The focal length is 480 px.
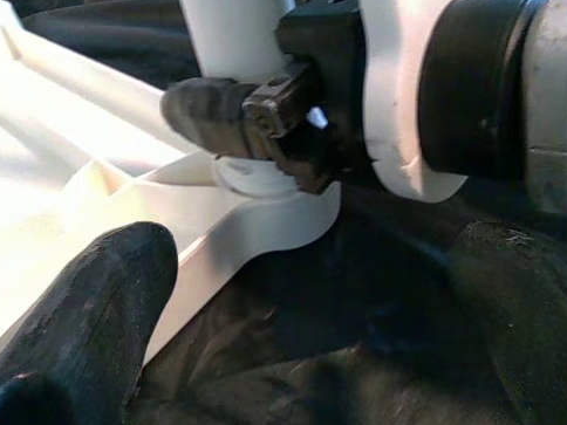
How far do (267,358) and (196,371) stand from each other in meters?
0.025

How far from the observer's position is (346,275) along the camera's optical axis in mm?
176

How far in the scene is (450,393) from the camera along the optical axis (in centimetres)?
14.2

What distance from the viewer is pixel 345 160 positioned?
0.420 feet

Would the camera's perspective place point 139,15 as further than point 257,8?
Yes

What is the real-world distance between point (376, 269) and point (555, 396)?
0.343ft

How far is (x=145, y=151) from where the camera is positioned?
0.229m

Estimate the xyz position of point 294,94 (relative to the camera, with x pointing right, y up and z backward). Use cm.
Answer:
(0.3, 2.8, -11.4)

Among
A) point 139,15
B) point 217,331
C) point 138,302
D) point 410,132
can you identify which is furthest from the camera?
point 139,15

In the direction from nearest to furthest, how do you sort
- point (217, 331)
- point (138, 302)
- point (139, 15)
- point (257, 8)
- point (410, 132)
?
point (138, 302), point (410, 132), point (257, 8), point (217, 331), point (139, 15)

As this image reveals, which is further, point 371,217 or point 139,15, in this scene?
point 139,15

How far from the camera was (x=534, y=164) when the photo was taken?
0.312 ft

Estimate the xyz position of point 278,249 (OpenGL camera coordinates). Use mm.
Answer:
(-2, -14, -180)

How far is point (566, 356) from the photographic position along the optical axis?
6.8 cm

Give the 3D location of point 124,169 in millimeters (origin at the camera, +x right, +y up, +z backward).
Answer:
(-75, 20, -221)

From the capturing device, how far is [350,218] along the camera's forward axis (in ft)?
0.630

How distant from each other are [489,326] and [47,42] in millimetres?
294

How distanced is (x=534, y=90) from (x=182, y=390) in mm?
134

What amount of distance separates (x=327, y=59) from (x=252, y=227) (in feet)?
0.246

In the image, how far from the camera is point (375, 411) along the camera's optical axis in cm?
14.3

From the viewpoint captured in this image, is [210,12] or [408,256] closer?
[210,12]

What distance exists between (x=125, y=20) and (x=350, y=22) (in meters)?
0.284

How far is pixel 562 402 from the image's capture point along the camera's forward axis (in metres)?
0.069
